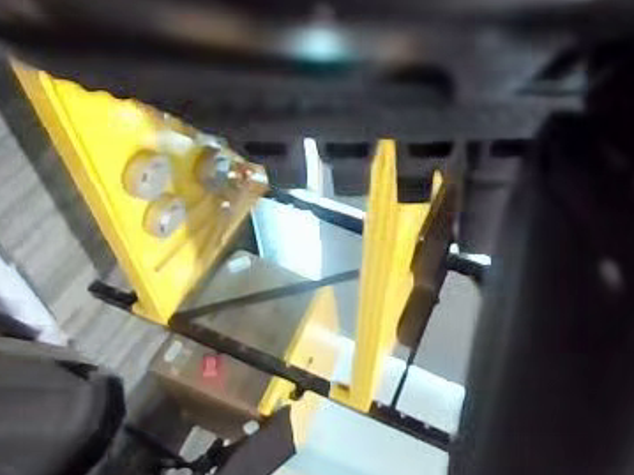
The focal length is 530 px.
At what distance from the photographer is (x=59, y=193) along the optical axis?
4.155 ft

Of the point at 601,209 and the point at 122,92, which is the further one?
the point at 122,92

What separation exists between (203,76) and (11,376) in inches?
18.44

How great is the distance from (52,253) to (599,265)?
1419 mm

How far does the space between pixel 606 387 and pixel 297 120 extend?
4.6 centimetres

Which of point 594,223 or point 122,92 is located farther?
point 122,92

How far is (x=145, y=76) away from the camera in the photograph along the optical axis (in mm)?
57

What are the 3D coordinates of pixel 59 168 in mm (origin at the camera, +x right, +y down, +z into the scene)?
(-552, -148, 1239)

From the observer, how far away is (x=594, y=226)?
0.042m

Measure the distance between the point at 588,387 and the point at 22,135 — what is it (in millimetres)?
1236

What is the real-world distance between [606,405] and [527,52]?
0.105ft

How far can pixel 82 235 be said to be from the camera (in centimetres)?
139.5

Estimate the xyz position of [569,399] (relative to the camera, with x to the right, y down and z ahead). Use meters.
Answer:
(0.023, 0.015, 0.045)

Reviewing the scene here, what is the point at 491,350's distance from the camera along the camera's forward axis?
55mm

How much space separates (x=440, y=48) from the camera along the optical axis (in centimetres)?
4.7

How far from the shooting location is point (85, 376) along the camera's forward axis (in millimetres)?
526

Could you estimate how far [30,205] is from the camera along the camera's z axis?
3.932 feet

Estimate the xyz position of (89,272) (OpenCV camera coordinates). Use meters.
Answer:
(-0.582, 0.095, 1.469)

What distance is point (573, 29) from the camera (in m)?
0.043

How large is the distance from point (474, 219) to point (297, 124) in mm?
53
